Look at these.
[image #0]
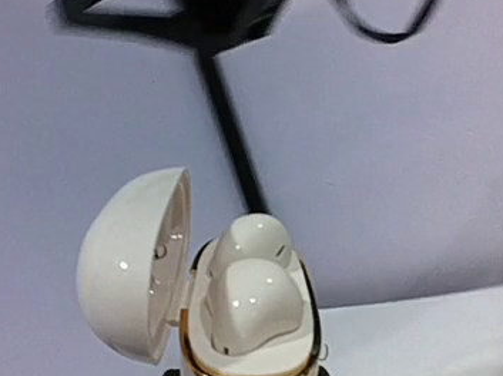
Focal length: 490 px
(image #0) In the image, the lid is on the left.
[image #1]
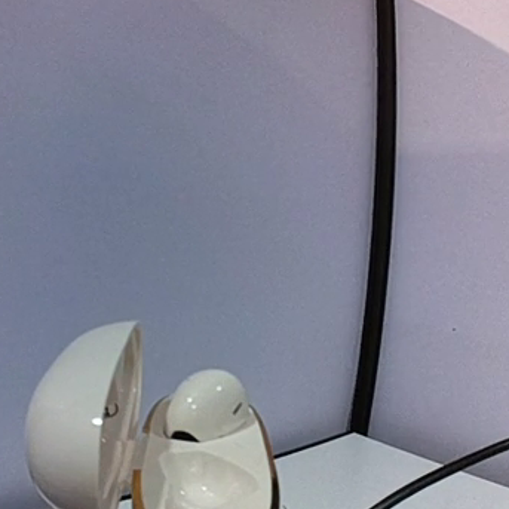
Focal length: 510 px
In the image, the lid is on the left.
